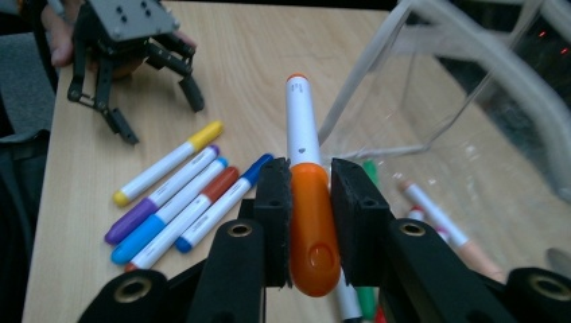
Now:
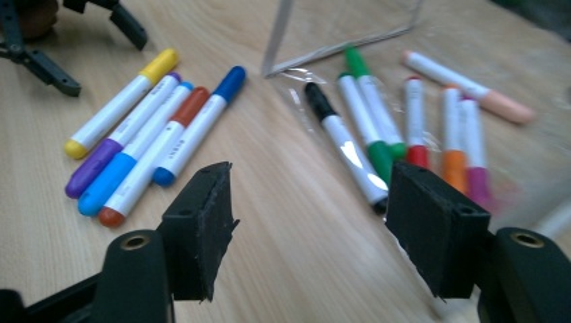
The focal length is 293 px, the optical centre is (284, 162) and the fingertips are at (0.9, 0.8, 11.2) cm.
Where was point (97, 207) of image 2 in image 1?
[125, 260]
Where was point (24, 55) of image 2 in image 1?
[106, 109]
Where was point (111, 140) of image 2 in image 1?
[149, 200]
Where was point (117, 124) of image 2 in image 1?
[158, 183]
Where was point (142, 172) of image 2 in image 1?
[167, 238]
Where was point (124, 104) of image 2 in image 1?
[168, 166]
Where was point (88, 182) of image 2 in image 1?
[124, 235]
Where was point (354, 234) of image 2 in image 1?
out of view
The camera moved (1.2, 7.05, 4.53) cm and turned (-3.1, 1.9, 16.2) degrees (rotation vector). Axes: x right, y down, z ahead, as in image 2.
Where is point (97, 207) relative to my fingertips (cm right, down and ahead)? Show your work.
Same point in image 1: (125, 260)
Lens distortion: small
Without the rotation = (125, 260) rotated by (3.1, -1.9, -16.2) degrees = (147, 286)
Shift in y = 286 − 207 = 79 px
Pixels from centre = 286 − 162 = 124 px
Depth = (focal length × move down − pixels from centre × move ahead) / shift = (293 × 7.05 − 124 × 4.53) / 79 = (2065.65 − 561.72) / 79 = 1503.93 / 79 = 19.0 cm
Right of the camera = (x − centre x) × depth / focal length = (97 − 284) × 19.0 / 293 = -12.1 cm
Down from the camera = (y − centre y) × depth / focal length = (207 − 162) × 19.0 / 293 = 2.9 cm
Offset = (right, down, depth) − fingertips = (-12.1, 2.9, 19.0) − (0.9, 0.8, 11.2) = (-13.0, 2.1, 7.8) cm
Between the fingers? no
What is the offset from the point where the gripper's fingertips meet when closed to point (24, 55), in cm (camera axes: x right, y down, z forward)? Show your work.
Same point in image 1: (106, 109)
Lens distortion: small
Without the rotation = (106, 109) rotated by (3.1, -1.9, -16.2) degrees = (81, 146)
Shift in y = 146 − 55 = 91 px
Pixels from centre = 146 − 162 = -16 px
Depth = (focal length × move down − pixels from centre × move ahead) / shift = (293 × 7.05 − (-16) × 4.53) / 91 = (2065.65 − (-72.48)) / 91 = 2138.13 / 91 = 23.5 cm
Right of the camera = (x − centre x) × depth / focal length = (24 − 284) × 23.5 / 293 = -20.9 cm
Down from the camera = (y − centre y) × depth / focal length = (55 − 162) × 23.5 / 293 = -8.6 cm
Offset = (right, down, depth) − fingertips = (-20.9, -8.6, 23.5) − (0.9, 0.8, 11.2) = (-21.8, -9.4, 12.3) cm
Between the fingers? no
